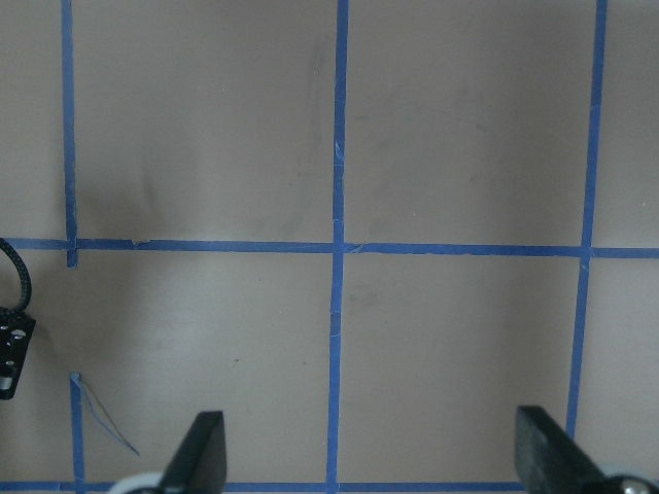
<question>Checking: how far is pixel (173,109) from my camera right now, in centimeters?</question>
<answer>roughly 43.3 centimeters</answer>
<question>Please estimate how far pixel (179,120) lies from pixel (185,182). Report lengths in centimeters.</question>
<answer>roughly 5.6 centimeters</answer>
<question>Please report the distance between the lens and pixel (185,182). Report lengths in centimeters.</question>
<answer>roughly 44.0 centimeters</answer>
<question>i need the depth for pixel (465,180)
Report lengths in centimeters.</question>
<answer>roughly 45.0 centimeters</answer>
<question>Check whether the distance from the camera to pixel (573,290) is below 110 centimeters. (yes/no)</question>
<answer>yes</answer>
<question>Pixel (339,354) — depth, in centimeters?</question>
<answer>roughly 46.3 centimeters</answer>
